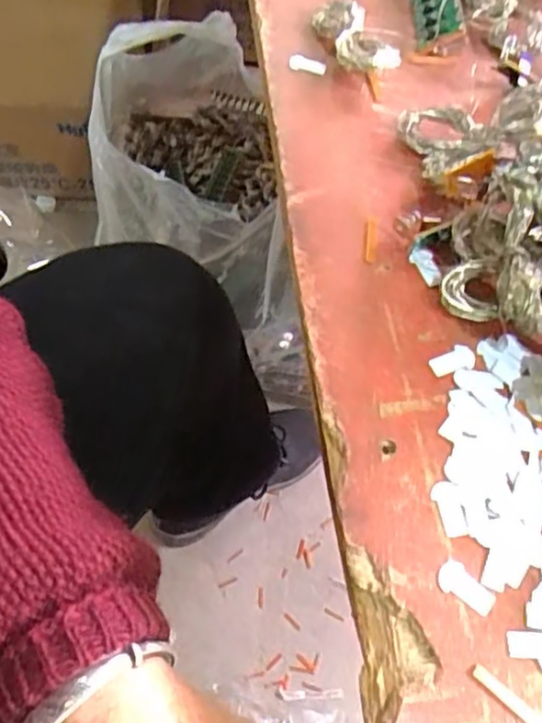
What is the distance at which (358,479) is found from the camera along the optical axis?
210mm

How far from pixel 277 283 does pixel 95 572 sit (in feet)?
1.416

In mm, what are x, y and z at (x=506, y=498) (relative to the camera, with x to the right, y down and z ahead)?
(76, 44, 210)

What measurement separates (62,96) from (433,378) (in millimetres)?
734

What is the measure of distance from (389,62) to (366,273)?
0.366 ft

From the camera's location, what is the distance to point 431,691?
18.4cm

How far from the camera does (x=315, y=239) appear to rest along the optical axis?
0.254 m

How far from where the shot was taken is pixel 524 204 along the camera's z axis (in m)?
0.229

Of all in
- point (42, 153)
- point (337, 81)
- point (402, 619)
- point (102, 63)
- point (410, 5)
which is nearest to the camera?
point (402, 619)

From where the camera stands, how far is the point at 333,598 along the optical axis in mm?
707

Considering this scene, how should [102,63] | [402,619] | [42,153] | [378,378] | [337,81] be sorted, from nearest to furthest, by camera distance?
[402,619] < [378,378] < [337,81] < [102,63] < [42,153]

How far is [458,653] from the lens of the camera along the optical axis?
0.189m

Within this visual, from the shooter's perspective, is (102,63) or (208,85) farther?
(208,85)

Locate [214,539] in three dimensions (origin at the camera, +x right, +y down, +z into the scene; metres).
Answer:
(-0.066, 0.207, 0.740)

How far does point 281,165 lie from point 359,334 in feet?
0.286

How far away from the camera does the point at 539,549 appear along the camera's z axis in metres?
0.204

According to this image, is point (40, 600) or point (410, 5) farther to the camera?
point (410, 5)

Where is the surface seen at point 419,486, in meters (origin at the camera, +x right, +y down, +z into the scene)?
(0.049, 0.041, 0.211)

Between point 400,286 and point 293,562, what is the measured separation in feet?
1.793

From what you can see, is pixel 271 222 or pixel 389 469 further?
pixel 271 222

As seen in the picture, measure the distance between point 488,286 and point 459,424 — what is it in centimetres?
6.4

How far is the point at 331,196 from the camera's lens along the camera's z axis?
0.267 m

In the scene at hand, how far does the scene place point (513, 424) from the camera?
222 millimetres
